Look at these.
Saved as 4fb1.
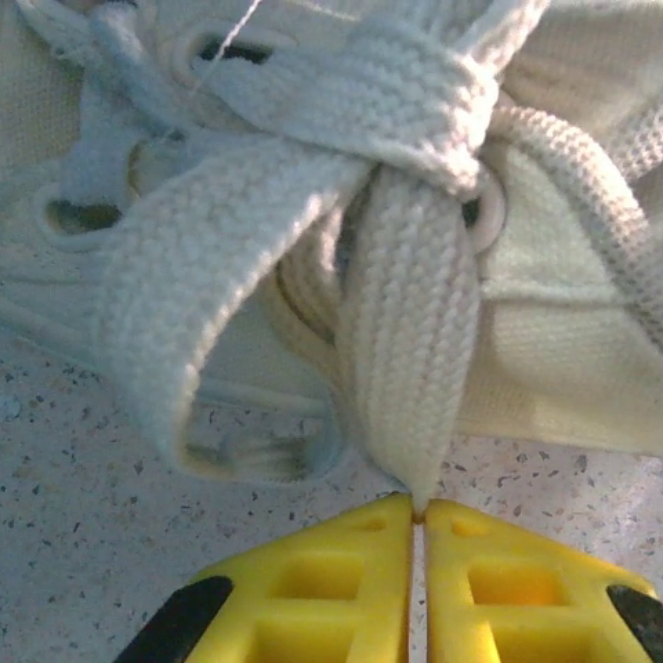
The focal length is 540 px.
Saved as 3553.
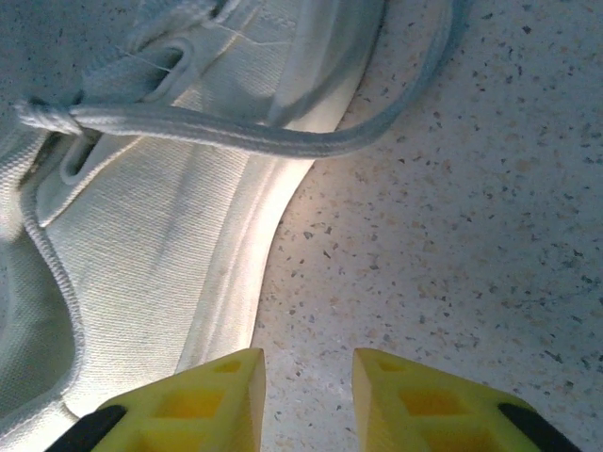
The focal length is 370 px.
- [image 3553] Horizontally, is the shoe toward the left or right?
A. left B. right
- A
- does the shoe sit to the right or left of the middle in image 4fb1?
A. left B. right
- B
